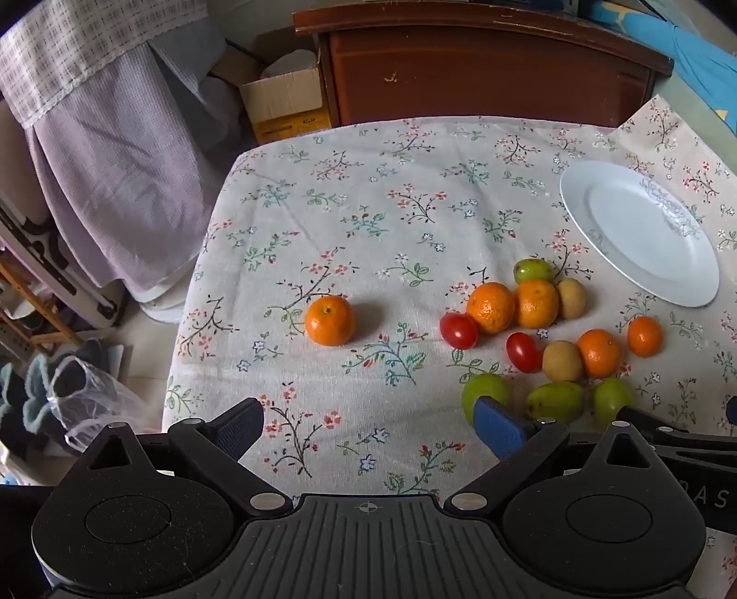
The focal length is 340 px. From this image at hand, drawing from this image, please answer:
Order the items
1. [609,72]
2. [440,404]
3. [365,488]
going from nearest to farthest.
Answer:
[365,488]
[440,404]
[609,72]

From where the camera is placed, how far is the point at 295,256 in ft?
0.908

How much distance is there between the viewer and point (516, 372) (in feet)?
0.669

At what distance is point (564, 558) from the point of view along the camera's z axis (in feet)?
0.133

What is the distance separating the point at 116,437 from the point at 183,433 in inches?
0.85

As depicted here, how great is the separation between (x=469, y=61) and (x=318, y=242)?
278mm

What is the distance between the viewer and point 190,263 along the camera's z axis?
0.546m

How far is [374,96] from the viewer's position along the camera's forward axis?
34.4cm

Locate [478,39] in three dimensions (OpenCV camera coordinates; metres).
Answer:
(0.121, -0.309, 0.274)

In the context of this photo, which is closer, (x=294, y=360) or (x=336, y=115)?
(x=294, y=360)

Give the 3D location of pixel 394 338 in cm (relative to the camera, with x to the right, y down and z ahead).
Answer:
(1.6, 1.3, 22.8)

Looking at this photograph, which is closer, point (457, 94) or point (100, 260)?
point (457, 94)

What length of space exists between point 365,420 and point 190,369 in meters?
0.131

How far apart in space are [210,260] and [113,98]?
33.0 cm

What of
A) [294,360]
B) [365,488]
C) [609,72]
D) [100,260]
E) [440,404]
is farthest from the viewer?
[100,260]

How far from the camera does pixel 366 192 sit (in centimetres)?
31.6

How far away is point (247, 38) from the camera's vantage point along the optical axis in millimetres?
537

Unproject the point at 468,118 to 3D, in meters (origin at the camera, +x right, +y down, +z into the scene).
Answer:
(0.122, -0.249, 0.363)

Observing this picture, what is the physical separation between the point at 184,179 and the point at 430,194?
0.379m

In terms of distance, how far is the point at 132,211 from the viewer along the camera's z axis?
436mm

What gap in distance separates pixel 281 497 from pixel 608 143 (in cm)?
51.6

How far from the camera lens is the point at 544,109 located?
34.8cm

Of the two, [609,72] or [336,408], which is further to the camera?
[609,72]
